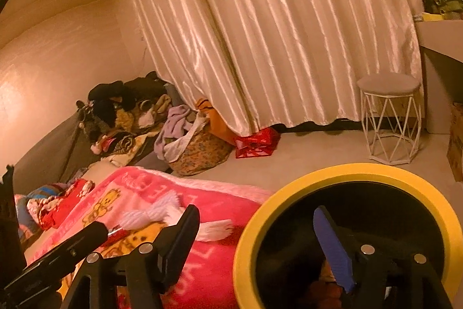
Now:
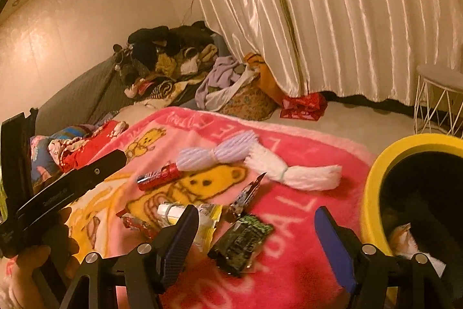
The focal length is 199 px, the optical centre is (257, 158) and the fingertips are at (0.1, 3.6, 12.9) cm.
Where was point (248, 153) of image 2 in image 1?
[167, 213]
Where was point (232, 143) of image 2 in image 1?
[159, 204]
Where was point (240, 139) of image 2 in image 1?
[165, 199]
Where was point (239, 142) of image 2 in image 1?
[164, 202]
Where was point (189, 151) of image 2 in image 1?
[129, 213]
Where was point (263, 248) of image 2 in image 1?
[174, 288]
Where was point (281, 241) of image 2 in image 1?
[185, 283]
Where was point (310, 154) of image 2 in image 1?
[216, 207]
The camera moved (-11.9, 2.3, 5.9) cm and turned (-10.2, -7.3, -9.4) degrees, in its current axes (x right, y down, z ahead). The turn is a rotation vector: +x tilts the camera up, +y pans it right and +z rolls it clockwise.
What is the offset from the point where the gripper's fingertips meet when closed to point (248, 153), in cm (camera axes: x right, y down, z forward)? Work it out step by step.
Same point in image 1: (167, 213)
Lens distortion: too large to triangulate
Estimated depth: about 30.0 cm
Right of the camera: about -1.2 cm
Down from the camera: about -0.8 cm
Offset = (right, down, depth) - fingertips = (-1.2, -0.8, 30.0) - (0.1, 3.6, 12.9) = (-1.3, -4.4, 17.1) cm
If I closed now, would that point be between the fingertips? no
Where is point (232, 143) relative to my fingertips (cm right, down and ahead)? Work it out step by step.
Same point in image 1: (159, 204)
Lens distortion: too large to triangulate
Estimated depth: about 34.8 cm
Right of the camera = (x - centre x) * depth / focal length = (232 - 257) * 34.8 / 199 = -4.4 cm
Down from the camera = (y - centre y) * depth / focal length = (143 - 158) * 34.8 / 199 = -2.6 cm
Offset = (right, down, depth) - fingertips = (-4.4, -2.6, 34.8) - (0.1, 3.6, 12.9) = (-4.5, -6.2, 21.9) cm
If I closed now, would that point be between the fingertips? no
